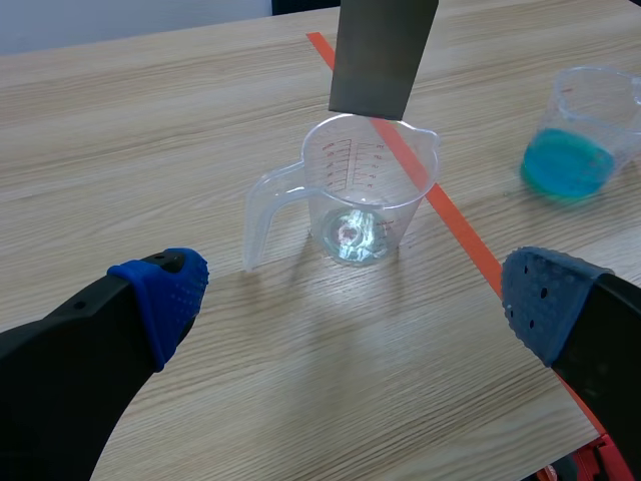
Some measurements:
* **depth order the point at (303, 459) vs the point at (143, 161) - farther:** the point at (143, 161)
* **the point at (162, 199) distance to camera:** 35.0 centimetres
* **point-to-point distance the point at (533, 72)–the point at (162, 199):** 47.6 centimetres
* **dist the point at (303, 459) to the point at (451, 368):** 11.5 centimetres
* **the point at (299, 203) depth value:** 35.1 centimetres
